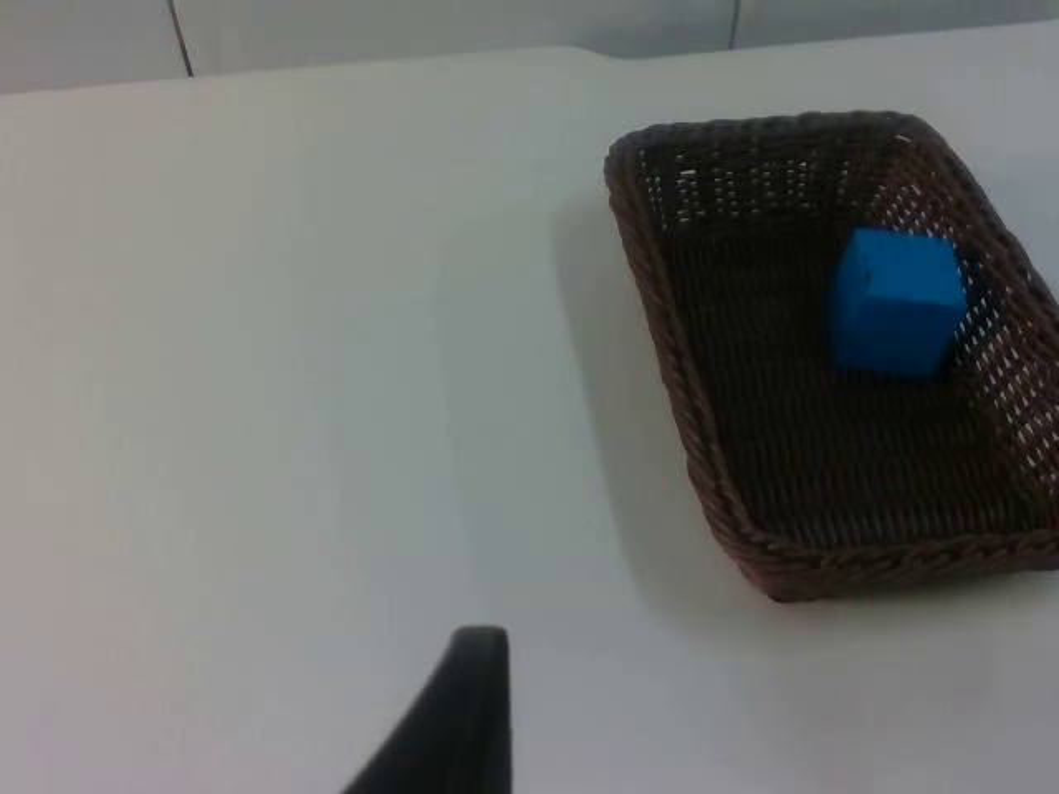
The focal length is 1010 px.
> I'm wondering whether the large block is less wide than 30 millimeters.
no
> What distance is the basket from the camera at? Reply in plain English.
The distance from the camera to the basket comes out to 456 millimeters.
